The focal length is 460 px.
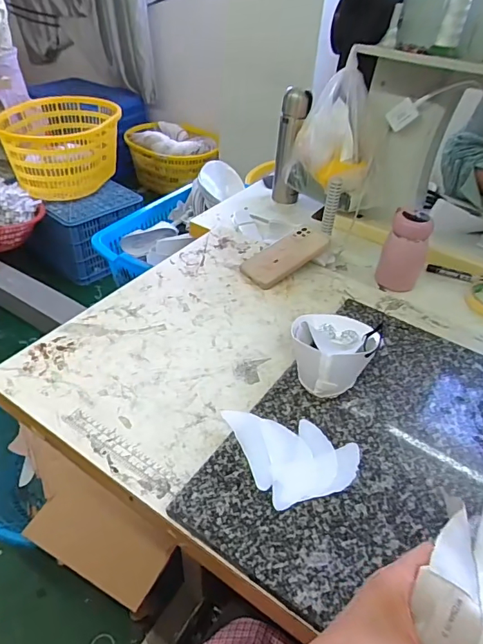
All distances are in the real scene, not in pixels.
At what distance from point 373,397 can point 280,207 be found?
66.9cm

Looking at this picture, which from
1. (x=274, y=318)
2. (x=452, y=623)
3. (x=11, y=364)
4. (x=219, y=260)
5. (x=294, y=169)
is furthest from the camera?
(x=294, y=169)

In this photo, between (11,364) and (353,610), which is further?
(11,364)

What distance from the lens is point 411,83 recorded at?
859mm

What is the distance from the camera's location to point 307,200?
1.109m

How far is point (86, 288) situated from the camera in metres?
2.017

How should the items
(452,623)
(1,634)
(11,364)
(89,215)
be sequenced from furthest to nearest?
(89,215) > (1,634) > (11,364) > (452,623)

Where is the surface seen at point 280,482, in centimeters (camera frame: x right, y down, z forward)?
(4.3, 17.5, 49.8)

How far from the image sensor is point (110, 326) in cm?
69.4

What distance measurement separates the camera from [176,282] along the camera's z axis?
31.06 inches

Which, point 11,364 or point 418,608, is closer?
point 418,608

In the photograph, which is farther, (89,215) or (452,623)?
(89,215)

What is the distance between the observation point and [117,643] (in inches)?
41.79

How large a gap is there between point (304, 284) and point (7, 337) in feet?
4.509

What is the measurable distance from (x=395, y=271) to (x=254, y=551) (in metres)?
0.571

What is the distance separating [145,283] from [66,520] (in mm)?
615

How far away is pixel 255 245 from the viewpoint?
2.945 ft

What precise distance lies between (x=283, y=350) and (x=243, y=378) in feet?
0.281

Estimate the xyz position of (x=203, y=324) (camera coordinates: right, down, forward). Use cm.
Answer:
(-6.0, 0.5, 71.0)

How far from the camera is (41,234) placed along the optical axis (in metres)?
1.917

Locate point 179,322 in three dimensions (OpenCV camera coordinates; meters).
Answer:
(-0.097, 0.002, 0.710)

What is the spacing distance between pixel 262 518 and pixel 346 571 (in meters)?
0.093

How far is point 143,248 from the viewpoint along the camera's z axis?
4.175 ft
